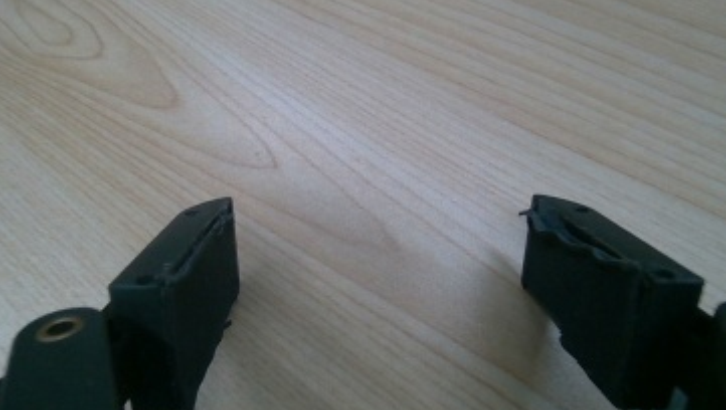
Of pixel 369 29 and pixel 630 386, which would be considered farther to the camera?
pixel 369 29

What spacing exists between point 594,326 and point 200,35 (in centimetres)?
14.5

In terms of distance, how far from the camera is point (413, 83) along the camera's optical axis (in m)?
0.141

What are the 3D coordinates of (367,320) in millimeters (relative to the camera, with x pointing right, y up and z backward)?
(1, -28, -105)

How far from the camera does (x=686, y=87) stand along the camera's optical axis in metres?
0.145

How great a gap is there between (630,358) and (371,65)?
111mm

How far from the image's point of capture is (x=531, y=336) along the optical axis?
0.347ft

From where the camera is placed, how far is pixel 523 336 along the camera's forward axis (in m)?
0.106

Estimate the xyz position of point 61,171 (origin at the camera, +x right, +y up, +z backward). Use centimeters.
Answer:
(-8.5, 0.9, -11.8)

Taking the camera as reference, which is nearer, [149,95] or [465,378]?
[465,378]

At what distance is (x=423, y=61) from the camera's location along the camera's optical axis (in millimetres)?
146

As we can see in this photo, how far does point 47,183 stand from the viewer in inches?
4.56

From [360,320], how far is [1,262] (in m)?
0.090

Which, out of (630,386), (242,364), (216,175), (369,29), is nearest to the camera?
(630,386)

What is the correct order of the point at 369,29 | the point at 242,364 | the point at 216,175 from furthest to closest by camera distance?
the point at 369,29
the point at 216,175
the point at 242,364

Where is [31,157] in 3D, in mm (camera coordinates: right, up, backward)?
(-95, 14, -121)

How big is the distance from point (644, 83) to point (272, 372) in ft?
0.474

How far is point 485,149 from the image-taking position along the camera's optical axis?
0.428 feet

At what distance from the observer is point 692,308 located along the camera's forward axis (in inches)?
2.46

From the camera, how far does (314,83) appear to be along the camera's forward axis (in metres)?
0.140

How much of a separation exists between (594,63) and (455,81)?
4.9 centimetres
